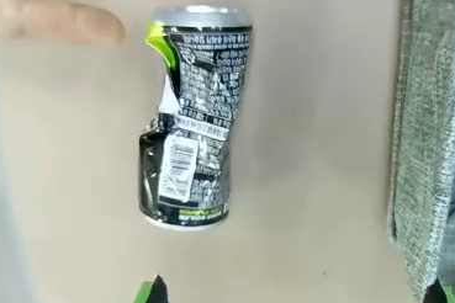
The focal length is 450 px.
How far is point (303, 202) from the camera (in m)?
0.274
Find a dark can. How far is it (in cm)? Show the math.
Position in the image: (191, 113)
Opposite edges: (181, 228), (202, 5)
Size in pixels = sqrt((202 - 181)^2 + (228 - 5)^2) = 224 px
Real size: about 11.2 cm
Depth = focal length * real size / size in pixels = 450 * 11.2 / 224 = 22.5 cm
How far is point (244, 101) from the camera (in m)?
0.251
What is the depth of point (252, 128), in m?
0.258
